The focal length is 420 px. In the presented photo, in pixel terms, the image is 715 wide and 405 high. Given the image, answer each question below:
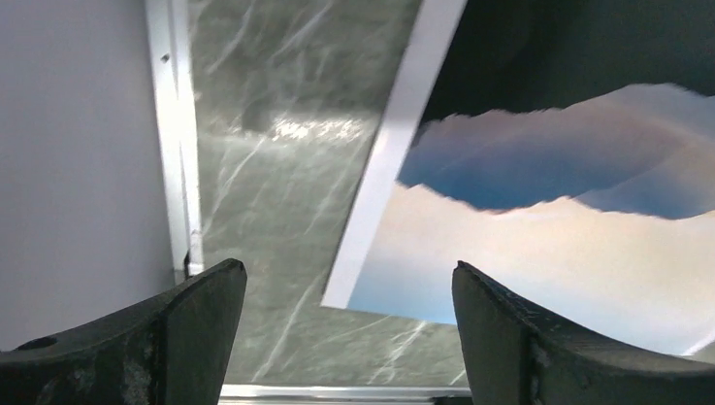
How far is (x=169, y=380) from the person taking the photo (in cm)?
9.1

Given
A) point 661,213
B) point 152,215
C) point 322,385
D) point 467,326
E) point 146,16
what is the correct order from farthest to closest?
point 322,385 → point 661,213 → point 152,215 → point 146,16 → point 467,326

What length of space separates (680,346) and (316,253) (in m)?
0.285

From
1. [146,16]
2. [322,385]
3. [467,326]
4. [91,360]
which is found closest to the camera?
[91,360]

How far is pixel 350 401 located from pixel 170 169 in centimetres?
21.3

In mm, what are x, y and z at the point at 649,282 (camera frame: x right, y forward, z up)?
(188, 263, -51)

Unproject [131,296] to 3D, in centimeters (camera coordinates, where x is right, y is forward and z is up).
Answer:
(-10.7, 19.6, -4.4)

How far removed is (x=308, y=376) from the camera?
0.289 m

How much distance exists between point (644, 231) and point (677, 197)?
25 millimetres

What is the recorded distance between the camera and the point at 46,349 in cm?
7.0

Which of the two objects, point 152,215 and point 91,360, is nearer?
point 91,360

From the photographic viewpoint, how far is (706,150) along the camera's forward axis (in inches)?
8.46

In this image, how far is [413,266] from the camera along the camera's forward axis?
9.51 inches

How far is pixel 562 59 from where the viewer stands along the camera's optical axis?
186 millimetres

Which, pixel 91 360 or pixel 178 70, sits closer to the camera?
pixel 91 360

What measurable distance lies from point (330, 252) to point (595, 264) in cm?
16.2

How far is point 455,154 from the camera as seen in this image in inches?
8.14

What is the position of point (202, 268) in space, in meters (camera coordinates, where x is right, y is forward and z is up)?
(-0.086, 0.232, -0.037)

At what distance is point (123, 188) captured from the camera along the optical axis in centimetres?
17.6

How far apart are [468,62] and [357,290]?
5.51 inches

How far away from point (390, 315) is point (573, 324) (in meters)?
0.182

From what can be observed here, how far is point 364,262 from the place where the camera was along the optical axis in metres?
0.238
